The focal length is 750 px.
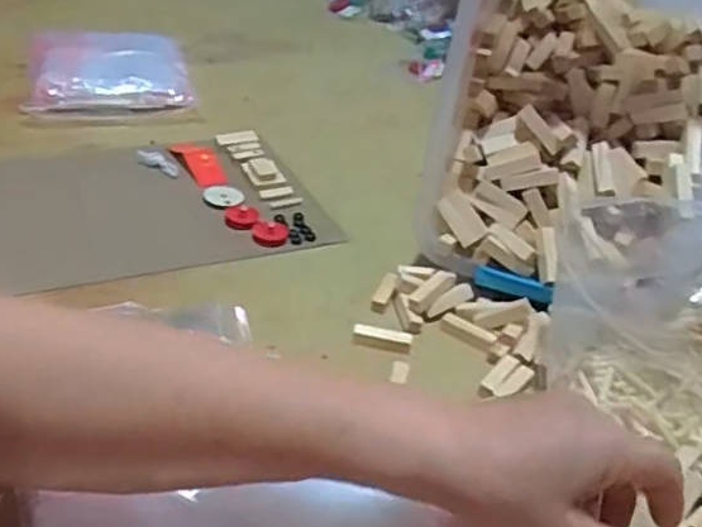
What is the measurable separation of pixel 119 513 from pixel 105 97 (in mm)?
532

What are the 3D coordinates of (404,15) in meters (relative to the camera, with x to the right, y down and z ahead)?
(0.083, -0.388, 1.174)

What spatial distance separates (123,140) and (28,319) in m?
0.497

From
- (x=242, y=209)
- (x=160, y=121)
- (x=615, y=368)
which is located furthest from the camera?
(x=160, y=121)

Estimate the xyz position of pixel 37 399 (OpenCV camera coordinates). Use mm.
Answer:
(-122, 53, 290)

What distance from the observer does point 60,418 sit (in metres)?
0.292

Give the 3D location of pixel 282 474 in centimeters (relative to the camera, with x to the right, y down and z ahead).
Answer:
(-3.0, 9.3, 33.0)

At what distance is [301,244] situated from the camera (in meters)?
0.625

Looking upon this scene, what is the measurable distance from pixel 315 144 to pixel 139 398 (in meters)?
0.546

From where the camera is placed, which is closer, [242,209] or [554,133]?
[554,133]

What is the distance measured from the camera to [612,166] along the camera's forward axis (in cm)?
54.3

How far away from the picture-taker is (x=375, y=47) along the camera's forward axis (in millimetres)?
1081

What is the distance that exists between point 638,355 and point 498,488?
23.0 cm

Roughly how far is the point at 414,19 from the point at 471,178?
662 mm

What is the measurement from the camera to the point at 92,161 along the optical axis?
714 mm

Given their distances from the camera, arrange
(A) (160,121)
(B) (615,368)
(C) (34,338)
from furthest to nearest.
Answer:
(A) (160,121), (B) (615,368), (C) (34,338)

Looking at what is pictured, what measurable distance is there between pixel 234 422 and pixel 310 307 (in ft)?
0.800

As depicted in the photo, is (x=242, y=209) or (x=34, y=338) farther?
(x=242, y=209)

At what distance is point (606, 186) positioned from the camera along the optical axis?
0.544 metres

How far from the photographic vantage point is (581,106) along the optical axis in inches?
23.00

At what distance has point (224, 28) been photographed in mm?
1128

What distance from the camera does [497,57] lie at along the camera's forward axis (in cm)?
56.4

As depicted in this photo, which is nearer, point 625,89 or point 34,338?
point 34,338
